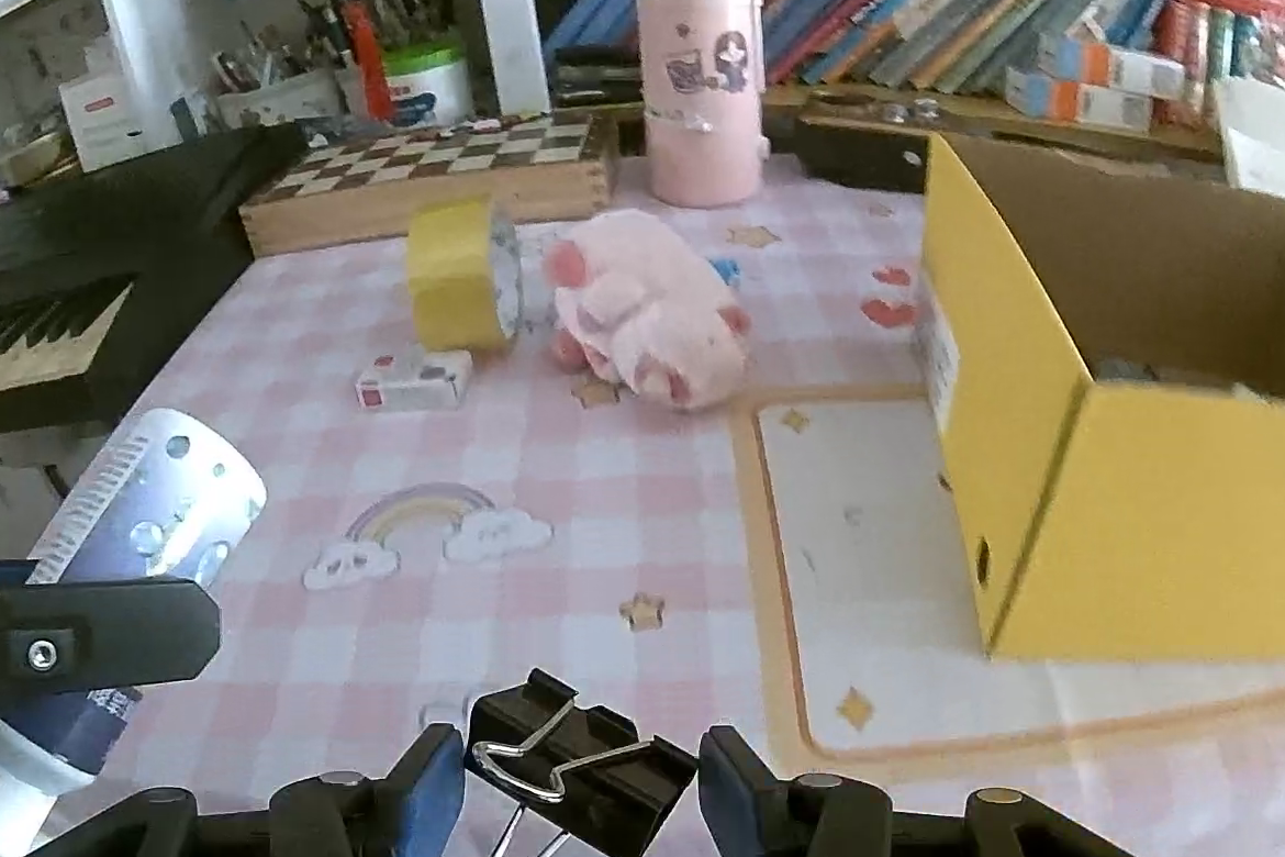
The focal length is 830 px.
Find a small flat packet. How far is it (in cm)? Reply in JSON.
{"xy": [415, 380], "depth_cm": 40.2}
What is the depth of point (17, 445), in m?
1.031
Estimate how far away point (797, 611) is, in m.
0.291
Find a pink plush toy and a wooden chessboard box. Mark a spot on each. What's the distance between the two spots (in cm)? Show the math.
Pink plush toy: pixel (651, 325), depth ≈ 34.9 cm
Wooden chessboard box: pixel (432, 171), depth ≈ 55.4 cm
Offset across the image ≈ 22.6 cm
Depth offset = 55.4 - 34.9 = 20.5 cm
Distance = √(offset across the image² + depth offset²) = √(22.6² + 20.5²) = 30.5 cm
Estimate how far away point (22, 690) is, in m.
0.097
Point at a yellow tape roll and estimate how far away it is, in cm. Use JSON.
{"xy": [459, 292], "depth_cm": 39.0}
